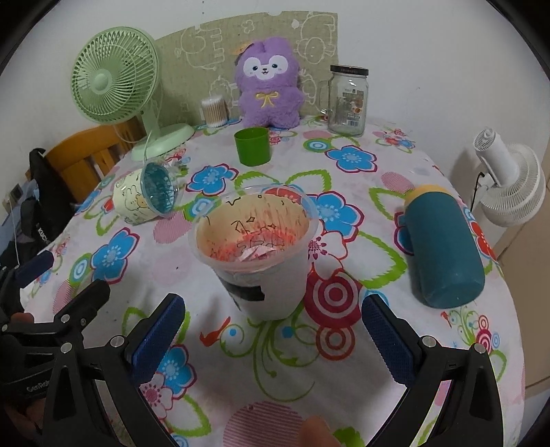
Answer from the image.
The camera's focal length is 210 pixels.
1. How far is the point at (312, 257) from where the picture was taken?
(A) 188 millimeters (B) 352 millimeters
(A)
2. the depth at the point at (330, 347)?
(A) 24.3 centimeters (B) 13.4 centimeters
(B)
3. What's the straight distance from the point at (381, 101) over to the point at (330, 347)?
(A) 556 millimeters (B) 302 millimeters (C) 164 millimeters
(A)
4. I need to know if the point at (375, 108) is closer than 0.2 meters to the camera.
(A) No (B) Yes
(A)
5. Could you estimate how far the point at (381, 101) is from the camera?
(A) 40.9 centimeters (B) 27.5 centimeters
(A)
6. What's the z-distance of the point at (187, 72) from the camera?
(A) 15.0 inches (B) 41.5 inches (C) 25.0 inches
(A)
